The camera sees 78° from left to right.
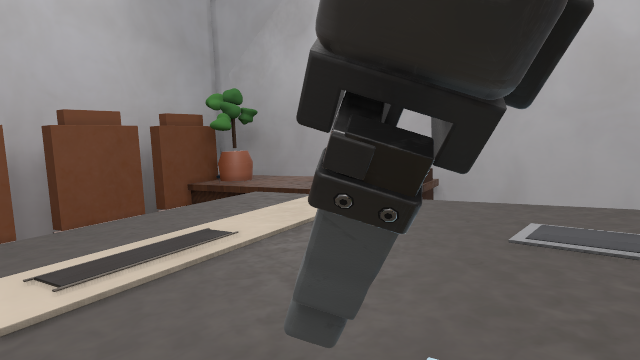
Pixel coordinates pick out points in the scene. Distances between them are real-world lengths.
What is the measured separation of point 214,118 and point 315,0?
1235 millimetres

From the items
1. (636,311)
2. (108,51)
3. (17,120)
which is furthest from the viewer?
(108,51)

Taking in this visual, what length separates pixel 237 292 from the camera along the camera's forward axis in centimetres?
66.7

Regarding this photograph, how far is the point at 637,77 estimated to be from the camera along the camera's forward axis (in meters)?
1.84

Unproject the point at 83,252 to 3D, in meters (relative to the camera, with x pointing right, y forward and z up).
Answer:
(-0.579, 0.961, -0.177)

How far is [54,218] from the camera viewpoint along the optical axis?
6.428ft

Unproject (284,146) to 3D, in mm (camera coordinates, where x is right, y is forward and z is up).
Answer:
(-266, 2940, 251)

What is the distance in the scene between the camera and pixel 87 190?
6.675 feet

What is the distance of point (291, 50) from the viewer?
2.81m

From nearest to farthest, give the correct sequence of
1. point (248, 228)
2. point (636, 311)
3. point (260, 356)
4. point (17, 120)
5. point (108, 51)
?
point (260, 356) → point (636, 311) → point (248, 228) → point (17, 120) → point (108, 51)

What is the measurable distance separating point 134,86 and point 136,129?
0.52 metres

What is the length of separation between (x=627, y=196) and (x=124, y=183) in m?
2.61

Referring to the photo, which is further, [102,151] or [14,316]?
[102,151]

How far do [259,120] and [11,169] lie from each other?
1564mm

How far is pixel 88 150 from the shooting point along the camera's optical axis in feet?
6.67

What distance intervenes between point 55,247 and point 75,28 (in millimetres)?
1815

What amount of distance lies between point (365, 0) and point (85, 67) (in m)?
2.75

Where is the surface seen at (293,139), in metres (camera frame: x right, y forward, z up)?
(-0.195, 2.890, 0.298)

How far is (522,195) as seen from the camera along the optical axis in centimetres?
214.4

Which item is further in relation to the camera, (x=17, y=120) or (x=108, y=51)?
(x=108, y=51)

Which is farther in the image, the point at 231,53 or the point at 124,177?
the point at 231,53

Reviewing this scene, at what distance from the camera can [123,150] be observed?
2.20 m

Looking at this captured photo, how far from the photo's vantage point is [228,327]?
0.54m
